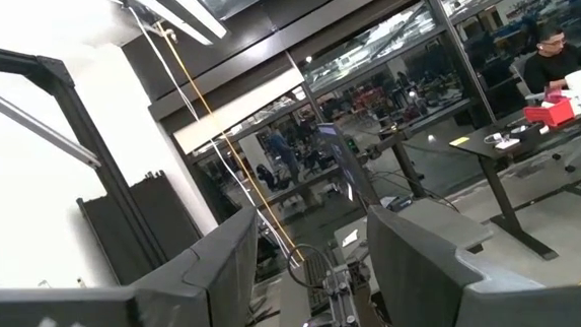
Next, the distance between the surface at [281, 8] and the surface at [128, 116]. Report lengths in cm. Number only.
195.5
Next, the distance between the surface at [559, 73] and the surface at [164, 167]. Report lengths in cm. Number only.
384.6
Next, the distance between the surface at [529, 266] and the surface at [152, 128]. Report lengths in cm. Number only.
345.4
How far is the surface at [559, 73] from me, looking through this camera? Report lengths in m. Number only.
2.919
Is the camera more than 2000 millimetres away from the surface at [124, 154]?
yes
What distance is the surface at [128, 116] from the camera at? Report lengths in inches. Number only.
133.6
